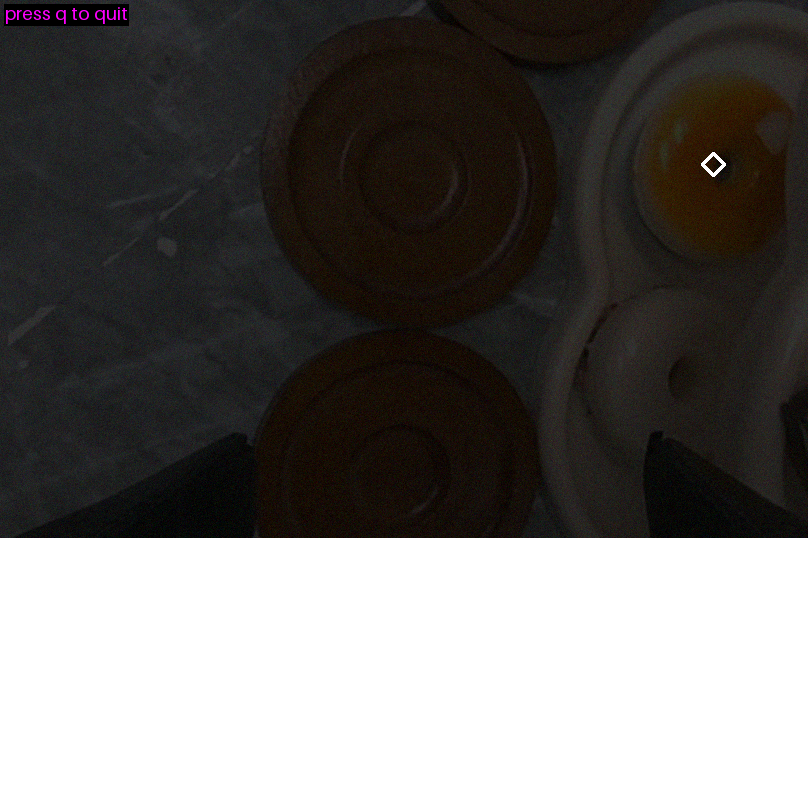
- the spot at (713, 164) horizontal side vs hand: right
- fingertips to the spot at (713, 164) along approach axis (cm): 16.1
